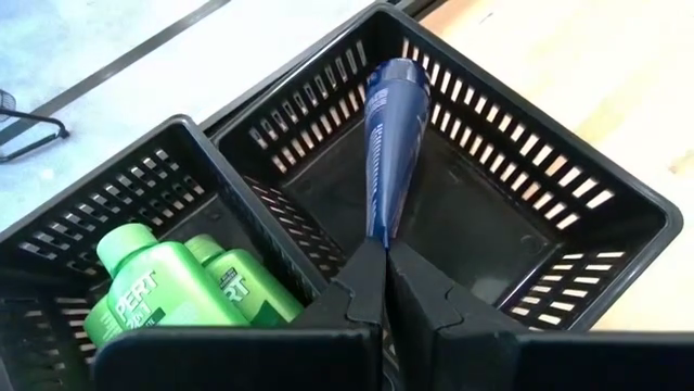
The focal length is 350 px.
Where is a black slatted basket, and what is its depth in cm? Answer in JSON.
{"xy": [651, 217], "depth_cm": 13.0}
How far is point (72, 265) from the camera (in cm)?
16.9
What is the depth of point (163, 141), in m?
0.162
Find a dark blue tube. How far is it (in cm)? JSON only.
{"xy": [392, 141], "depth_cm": 11.8}
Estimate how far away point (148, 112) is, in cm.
129.4
